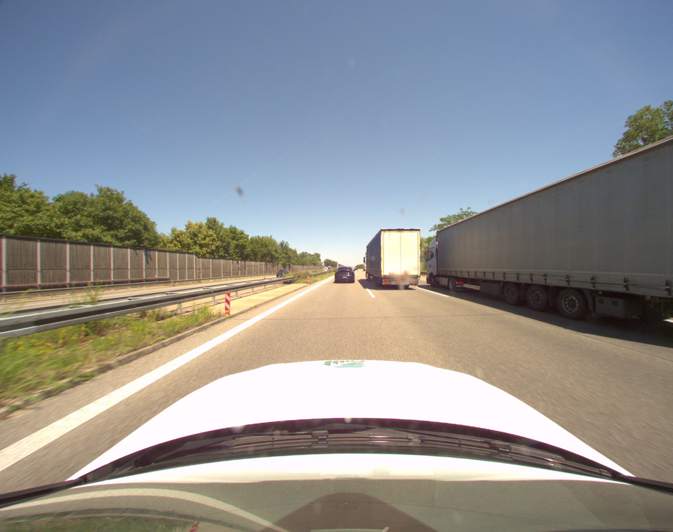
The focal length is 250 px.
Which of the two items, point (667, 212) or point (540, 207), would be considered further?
point (540, 207)

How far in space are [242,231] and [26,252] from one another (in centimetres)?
4069

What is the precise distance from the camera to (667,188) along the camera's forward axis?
16.2 ft

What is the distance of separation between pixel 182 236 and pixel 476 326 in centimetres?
5340

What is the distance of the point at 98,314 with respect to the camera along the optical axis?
505 cm

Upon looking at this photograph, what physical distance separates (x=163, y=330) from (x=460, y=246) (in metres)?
13.7

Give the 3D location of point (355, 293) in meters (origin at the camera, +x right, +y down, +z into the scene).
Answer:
(0.79, 1.63, 14.20)

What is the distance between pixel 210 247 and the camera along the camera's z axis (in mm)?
48035

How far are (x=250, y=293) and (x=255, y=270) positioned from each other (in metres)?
56.9

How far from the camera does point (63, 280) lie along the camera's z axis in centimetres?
2173

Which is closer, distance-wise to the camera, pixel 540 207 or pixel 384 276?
pixel 540 207

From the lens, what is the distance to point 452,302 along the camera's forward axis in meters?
10.3

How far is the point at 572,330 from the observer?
225 inches

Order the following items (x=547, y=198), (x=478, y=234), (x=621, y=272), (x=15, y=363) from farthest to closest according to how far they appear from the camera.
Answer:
(x=478, y=234)
(x=547, y=198)
(x=621, y=272)
(x=15, y=363)

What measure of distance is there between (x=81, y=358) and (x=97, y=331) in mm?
2305

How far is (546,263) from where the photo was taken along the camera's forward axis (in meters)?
7.96

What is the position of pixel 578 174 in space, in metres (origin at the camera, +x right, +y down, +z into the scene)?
(6.42, -2.41, 6.82)

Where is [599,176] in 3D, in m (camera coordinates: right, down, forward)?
(6.47, -2.18, 6.31)

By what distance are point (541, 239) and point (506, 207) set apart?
7.64ft

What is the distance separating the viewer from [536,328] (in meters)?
6.00

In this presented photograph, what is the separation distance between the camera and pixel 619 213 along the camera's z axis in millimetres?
5811

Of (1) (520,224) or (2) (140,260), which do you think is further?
(2) (140,260)

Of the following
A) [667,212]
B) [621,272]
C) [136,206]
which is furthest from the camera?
[136,206]
